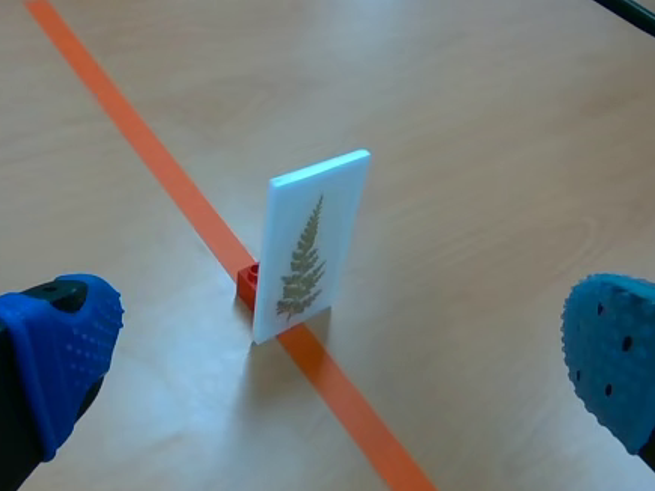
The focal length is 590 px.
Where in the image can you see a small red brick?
(247, 285)

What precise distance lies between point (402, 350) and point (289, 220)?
116mm

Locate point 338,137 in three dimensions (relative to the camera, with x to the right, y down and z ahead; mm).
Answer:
(7, -79, 441)

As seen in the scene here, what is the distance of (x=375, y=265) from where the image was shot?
0.371 metres

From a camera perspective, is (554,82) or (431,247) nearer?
(431,247)

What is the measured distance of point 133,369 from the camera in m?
0.294

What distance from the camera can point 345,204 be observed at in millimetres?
283

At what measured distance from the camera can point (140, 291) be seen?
32.4cm

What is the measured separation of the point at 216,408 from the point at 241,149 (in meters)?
0.192

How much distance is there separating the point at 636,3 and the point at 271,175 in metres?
0.556

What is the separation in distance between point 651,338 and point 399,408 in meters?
0.232

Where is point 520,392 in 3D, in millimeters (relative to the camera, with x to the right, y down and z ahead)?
(108, 83, 334)

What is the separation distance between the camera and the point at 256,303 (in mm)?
296

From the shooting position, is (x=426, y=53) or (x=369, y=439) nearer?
(x=369, y=439)

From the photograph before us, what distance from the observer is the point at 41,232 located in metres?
0.335

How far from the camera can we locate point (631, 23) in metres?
0.711

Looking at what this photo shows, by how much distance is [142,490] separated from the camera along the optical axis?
0.847ft

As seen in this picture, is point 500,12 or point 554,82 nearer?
point 554,82
